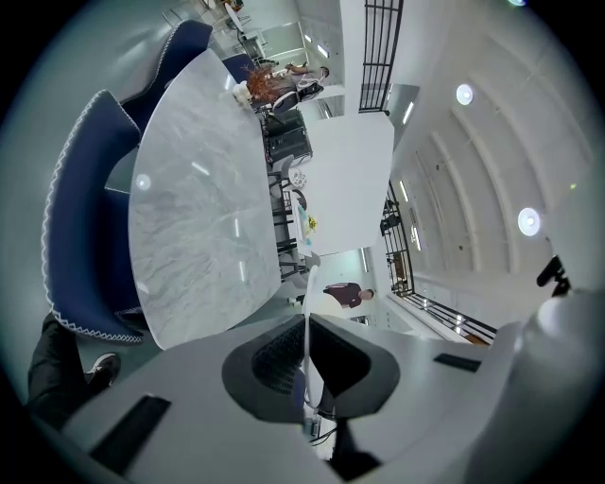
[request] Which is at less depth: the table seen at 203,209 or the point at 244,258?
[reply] The table seen at 203,209.
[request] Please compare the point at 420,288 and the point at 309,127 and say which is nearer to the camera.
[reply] The point at 309,127.
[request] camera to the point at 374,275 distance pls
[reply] 14.8 ft.
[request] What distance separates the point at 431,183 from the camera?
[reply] 15.3 ft.
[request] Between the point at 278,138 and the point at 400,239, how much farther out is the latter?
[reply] 5.7 ft.
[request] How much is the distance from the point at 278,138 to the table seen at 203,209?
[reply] 11.5 ft.
